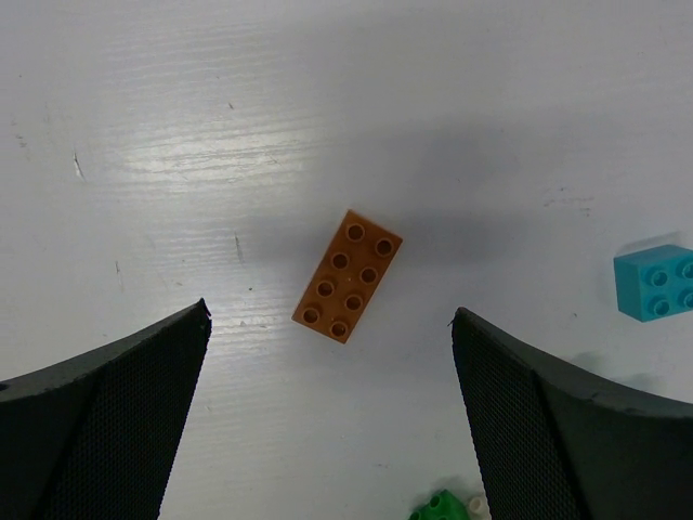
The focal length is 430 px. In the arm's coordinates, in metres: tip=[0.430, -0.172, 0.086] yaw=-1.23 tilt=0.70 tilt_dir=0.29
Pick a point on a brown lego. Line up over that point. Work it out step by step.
Brown lego: pixel (362, 249)
Spot straight below the gripper: (328, 274)
Offset right in the image ≈ 0.017 m
Offset up in the image ≈ 0.012 m
Image right, in the arm's axes = (cos(yaw), sin(yaw)) = (cos(-1.23), sin(-1.23)) = (0.334, -0.942)
Image up, in the arm's axes = (-sin(yaw), cos(yaw)) = (0.942, 0.334)
Move = offset right × image right + offset up × image up = 0.017 × (0.334, -0.942) + 0.012 × (0.942, 0.334) = (0.017, -0.012) m
New position = tip + move = (0.430, -0.172) + (0.017, -0.012) = (0.447, -0.184) m
Distance to move = √(0.017² + (-0.012)²) = 0.021 m
Lined up before moving (within 0.02 m)? 0.021 ≥ 0.02, so no
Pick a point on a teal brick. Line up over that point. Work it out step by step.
Teal brick: pixel (653, 276)
Spot straight below the gripper: (328, 274)
Offset right in the image ≈ 0.161 m
Offset up in the image ≈ 0.001 m
Image right, in the arm's axes = (cos(yaw), sin(yaw)) = (cos(-1.23), sin(-1.23)) = (0.334, -0.942)
Image up, in the arm's axes = (-sin(yaw), cos(yaw)) = (0.942, 0.334)
Move = offset right × image right + offset up × image up = 0.161 × (0.334, -0.942) + 0.001 × (0.942, 0.334) = (0.055, -0.151) m
New position = tip + move = (0.430, -0.172) + (0.055, -0.151) = (0.485, -0.323) m
Distance to move = √(0.055² + (-0.151)²) = 0.161 m
Lined up before moving (within 0.02 m)? 0.161 ≥ 0.02, so no
